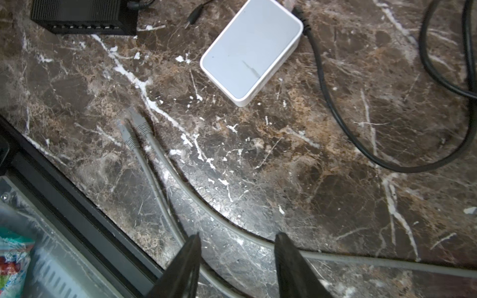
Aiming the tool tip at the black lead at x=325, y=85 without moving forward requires 9.1 centimeters to the right and 6.4 centimeters up.
